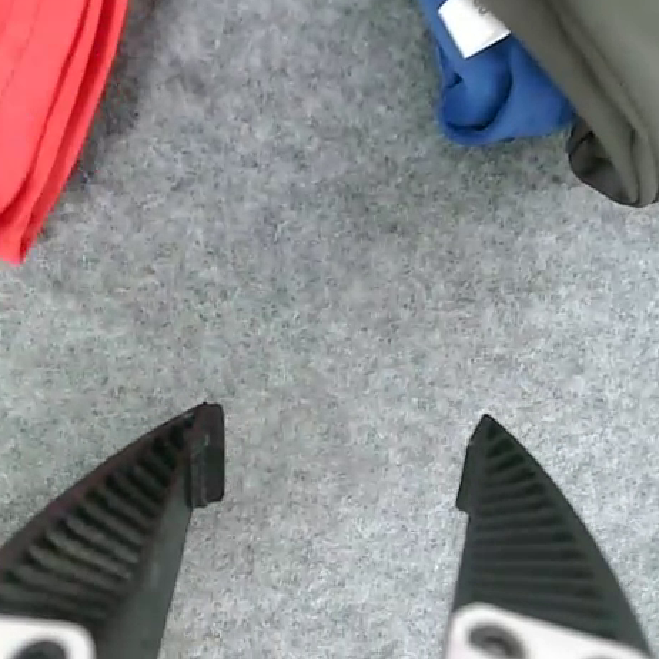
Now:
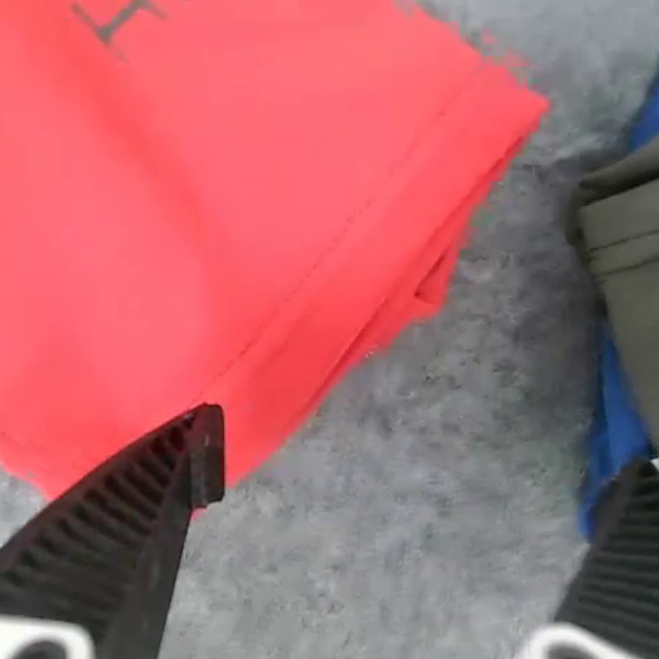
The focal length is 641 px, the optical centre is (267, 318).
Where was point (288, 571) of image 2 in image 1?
[165, 267]
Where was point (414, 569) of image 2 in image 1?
[292, 233]
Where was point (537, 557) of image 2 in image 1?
[416, 185]
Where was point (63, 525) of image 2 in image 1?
on the gripper
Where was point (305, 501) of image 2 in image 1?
[155, 191]
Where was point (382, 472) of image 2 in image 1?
[223, 139]
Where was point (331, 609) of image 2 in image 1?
[223, 295]
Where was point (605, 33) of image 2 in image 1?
out of view
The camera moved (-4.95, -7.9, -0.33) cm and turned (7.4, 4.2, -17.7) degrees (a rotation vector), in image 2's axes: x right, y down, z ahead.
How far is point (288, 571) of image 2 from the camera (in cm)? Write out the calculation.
In image 1: (165, 267)
Lens distortion: small
Without the rotation = (165, 267) rotated by (-7.4, -4.2, 17.7) degrees = (125, 312)
Parallax in y = 312 − 571 = -259 px
Pixels from centre = 312 − 318 = -6 px
Depth = (focal length × move down − pixels from centre × move ahead) ÷ parallax = (641 × (-7.9) − (-6) × (-0.33)) ÷ (-259) = (-5063.9 − 1.98) ÷ (-259) = -5065.88 ÷ (-259) = 19.6 cm
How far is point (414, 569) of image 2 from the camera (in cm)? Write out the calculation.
In image 1: (292, 233)
Lens distortion: small
Without the rotation = (292, 233) rotated by (-7.4, -4.2, 17.7) degrees = (257, 319)
Parallax in y = 319 − 569 = -250 px
Pixels from centre = 319 − 318 = 1 px
Depth = (focal length × move down − pixels from centre × move ahead) ÷ parallax = (641 × (-7.9) − 1 × (-0.33)) ÷ (-250) = (-5063.9 − (-0.33)) ÷ (-250) = -5063.57 ÷ (-250) = 20.3 cm
